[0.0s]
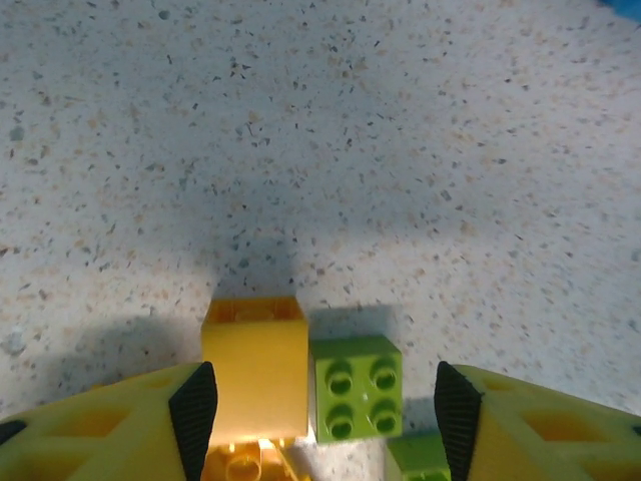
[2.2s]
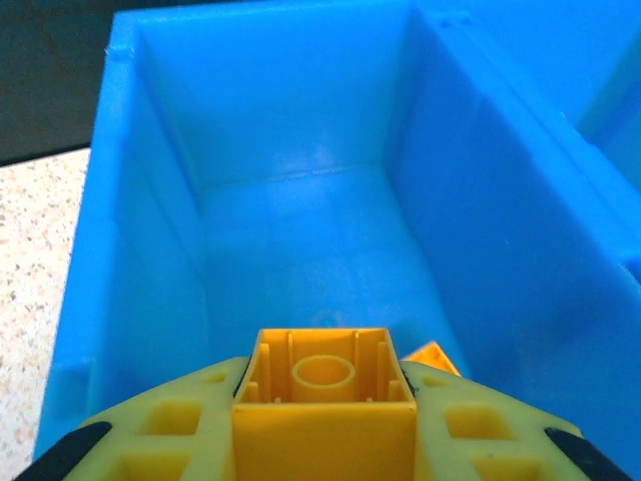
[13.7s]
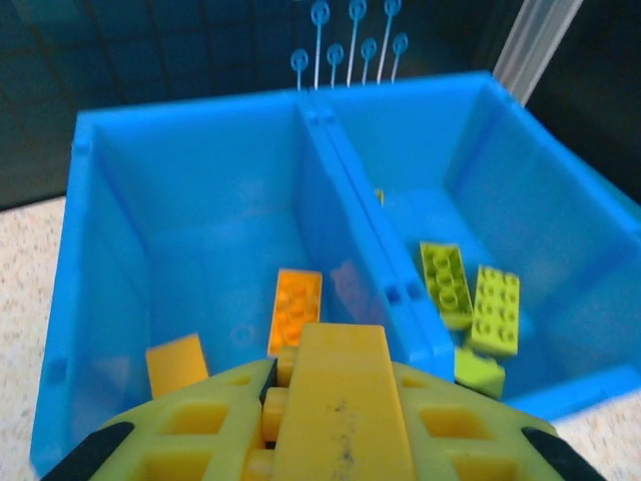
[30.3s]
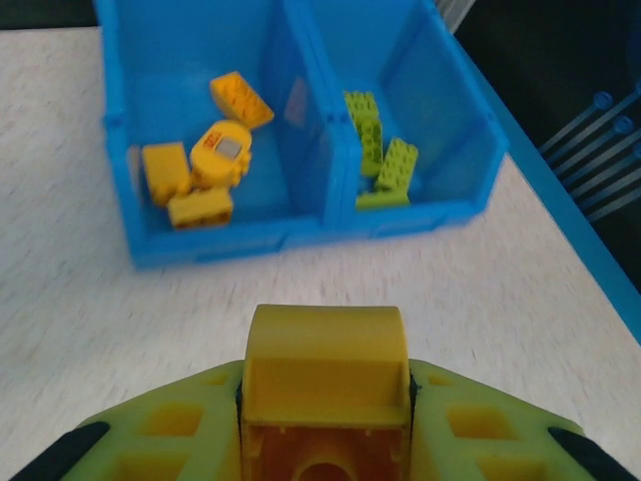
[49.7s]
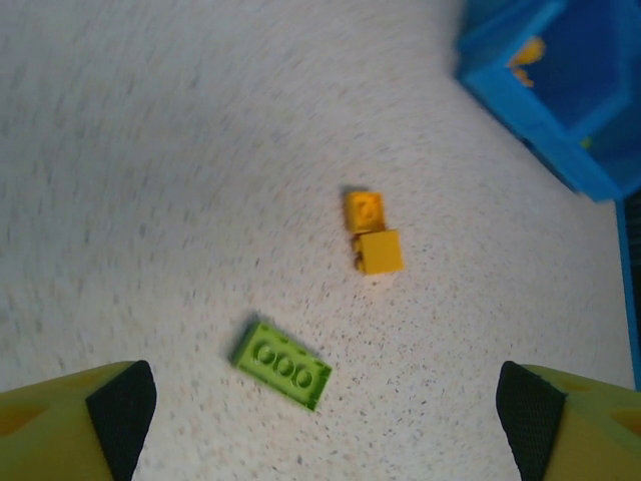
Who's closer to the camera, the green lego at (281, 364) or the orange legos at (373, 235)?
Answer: green lego
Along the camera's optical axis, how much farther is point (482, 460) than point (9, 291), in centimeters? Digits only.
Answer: 17.5
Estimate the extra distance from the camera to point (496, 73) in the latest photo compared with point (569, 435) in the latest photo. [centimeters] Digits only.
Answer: 31.8
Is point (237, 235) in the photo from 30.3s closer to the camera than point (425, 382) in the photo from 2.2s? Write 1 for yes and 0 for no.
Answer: 0
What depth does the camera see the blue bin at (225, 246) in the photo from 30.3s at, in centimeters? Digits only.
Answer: 28.9
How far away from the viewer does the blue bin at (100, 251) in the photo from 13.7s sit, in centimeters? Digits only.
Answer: 21.1
